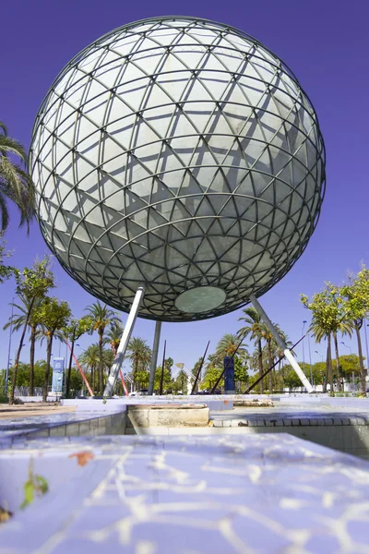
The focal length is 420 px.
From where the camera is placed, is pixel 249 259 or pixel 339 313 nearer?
pixel 249 259

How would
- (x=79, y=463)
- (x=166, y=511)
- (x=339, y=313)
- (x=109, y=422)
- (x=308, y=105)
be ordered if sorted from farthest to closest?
(x=339, y=313), (x=308, y=105), (x=109, y=422), (x=79, y=463), (x=166, y=511)

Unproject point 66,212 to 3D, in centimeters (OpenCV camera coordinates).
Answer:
(-577, -314, 2045)

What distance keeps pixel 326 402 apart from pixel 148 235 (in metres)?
11.6

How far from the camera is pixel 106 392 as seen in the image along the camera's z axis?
19.8 m

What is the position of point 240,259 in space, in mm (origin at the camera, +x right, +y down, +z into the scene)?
(2924, -894, 21859)

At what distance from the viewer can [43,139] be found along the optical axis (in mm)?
20938

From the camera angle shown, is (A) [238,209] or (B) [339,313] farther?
(B) [339,313]

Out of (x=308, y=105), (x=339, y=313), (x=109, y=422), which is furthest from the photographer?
(x=339, y=313)

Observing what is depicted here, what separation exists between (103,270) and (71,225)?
9.34ft

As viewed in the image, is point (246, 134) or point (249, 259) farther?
point (249, 259)

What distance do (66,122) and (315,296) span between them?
1989cm

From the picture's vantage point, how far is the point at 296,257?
2556 centimetres

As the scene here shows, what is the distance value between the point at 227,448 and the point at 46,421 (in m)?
5.08

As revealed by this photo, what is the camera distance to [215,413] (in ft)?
53.7

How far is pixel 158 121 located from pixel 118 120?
176 centimetres

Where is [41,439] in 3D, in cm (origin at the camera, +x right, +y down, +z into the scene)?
(-165, 188, 482)

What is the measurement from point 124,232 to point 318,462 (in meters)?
17.3

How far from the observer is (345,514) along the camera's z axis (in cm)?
209

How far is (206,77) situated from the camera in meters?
18.3

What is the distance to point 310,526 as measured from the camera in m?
1.96

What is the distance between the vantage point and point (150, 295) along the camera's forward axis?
24.0 metres

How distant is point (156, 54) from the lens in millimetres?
18828
